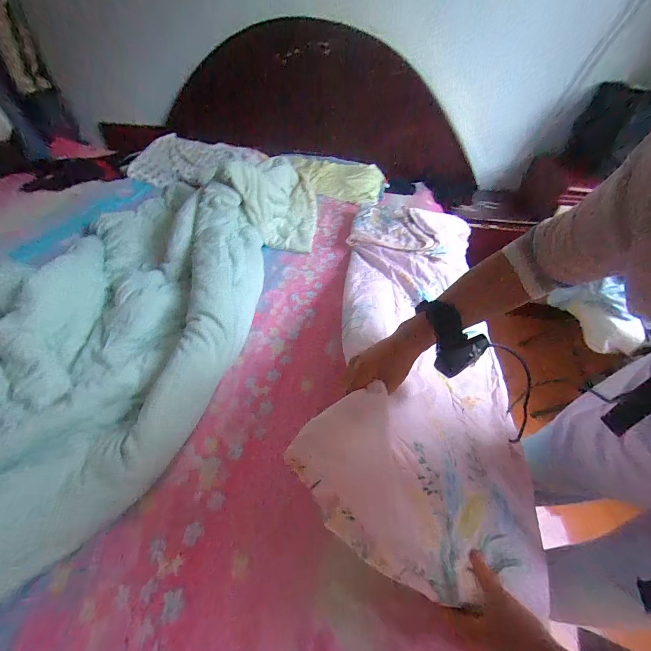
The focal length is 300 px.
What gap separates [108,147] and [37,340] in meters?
2.048

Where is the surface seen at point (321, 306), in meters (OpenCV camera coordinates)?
(-0.013, -0.056, 0.884)

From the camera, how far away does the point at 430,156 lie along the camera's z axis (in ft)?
4.546

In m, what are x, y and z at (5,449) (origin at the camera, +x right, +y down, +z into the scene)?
(-0.528, 0.204, 0.498)

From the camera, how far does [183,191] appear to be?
1292 millimetres

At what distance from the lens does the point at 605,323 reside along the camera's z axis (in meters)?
0.933

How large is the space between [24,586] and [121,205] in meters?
1.622

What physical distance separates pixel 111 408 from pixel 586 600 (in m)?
0.881

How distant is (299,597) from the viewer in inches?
16.69

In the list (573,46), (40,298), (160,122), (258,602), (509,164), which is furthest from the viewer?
(160,122)

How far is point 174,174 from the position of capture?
1471 mm

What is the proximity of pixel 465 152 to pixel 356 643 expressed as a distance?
5.598ft

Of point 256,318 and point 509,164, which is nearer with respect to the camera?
point 256,318

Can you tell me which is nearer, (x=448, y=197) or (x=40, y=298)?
(x=40, y=298)

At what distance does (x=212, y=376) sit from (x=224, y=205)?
665 mm

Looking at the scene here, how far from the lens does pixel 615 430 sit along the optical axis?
45.0 cm

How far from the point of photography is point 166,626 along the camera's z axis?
0.399 m

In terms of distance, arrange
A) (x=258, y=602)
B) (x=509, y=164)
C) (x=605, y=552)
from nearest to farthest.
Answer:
(x=258, y=602)
(x=605, y=552)
(x=509, y=164)

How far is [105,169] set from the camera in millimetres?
1551

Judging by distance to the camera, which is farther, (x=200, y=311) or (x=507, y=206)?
(x=507, y=206)

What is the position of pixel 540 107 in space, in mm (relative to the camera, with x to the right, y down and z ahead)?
(947, -961, 1334)

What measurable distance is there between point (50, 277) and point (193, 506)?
0.657 meters

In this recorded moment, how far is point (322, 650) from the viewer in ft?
1.266
